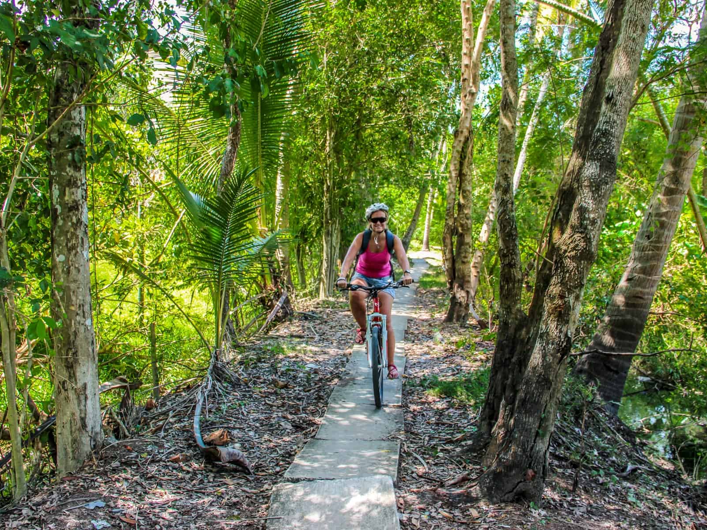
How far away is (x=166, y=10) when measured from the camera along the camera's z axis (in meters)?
3.56

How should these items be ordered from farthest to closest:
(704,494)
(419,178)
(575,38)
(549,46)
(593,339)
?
(419,178) > (575,38) > (549,46) > (593,339) > (704,494)

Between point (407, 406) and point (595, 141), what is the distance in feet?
11.2

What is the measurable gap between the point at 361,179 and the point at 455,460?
9.49 m

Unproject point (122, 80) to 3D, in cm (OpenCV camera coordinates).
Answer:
(-195, -156, 440)

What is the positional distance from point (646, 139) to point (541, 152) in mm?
3969

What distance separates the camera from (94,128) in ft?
17.2

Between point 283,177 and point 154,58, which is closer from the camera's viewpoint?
point 154,58

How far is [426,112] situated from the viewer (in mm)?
11643

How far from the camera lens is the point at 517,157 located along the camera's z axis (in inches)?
813

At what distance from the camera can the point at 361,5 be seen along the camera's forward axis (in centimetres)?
677

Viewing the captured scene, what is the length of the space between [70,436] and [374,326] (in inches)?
113

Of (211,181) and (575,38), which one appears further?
(575,38)

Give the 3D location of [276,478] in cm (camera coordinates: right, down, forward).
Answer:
(-60, 166, 407)

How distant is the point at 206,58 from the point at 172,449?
3290 millimetres

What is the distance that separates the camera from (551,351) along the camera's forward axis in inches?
139

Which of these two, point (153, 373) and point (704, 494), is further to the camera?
point (153, 373)

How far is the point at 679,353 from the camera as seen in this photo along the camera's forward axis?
694cm

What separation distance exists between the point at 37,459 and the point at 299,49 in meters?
5.75

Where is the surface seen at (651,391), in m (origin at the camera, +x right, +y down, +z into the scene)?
(4.64, 1.97, 8.20)

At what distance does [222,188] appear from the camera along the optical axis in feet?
19.9

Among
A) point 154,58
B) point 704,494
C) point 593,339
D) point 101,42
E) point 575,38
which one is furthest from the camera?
point 575,38

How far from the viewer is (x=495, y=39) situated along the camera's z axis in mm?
12483
